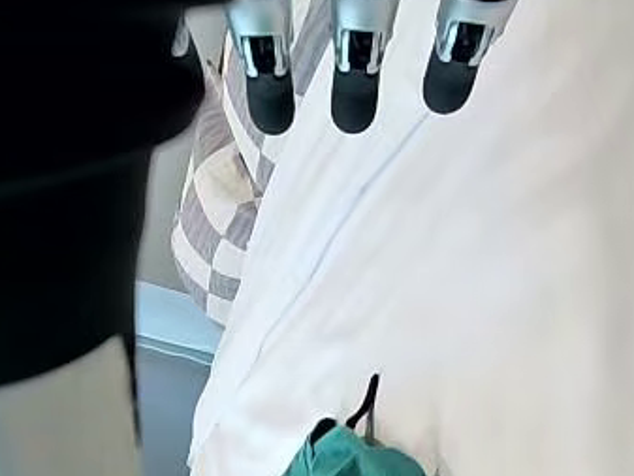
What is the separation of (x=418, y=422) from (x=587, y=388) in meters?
0.108

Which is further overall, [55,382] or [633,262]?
[633,262]

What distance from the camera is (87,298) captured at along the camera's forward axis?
2.32 inches

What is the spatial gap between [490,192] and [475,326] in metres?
0.068

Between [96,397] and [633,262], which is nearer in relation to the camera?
[96,397]

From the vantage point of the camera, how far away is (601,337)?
205 millimetres

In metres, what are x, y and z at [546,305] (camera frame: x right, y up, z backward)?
(0.095, -0.028, -0.231)

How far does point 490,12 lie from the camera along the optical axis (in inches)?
5.04

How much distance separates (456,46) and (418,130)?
23.4 centimetres

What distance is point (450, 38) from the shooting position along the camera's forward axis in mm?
144

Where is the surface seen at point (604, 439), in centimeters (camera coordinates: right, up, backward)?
(10.0, -7.0, -19.3)

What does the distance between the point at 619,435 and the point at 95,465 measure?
183 mm

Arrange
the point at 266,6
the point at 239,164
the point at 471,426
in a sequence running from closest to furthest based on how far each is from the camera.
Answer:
the point at 266,6 → the point at 471,426 → the point at 239,164

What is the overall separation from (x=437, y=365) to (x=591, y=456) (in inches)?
4.02

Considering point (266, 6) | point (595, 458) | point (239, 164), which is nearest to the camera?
point (266, 6)

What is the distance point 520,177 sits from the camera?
10.53 inches

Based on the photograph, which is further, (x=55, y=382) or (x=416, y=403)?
(x=416, y=403)

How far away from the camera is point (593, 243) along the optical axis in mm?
220

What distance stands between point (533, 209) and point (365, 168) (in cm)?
20.6

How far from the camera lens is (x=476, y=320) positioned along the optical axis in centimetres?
27.0

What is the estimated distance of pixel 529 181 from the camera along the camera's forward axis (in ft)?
0.858

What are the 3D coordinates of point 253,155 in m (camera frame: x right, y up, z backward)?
(-0.098, 0.126, -0.879)

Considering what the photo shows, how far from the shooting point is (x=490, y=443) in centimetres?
24.1
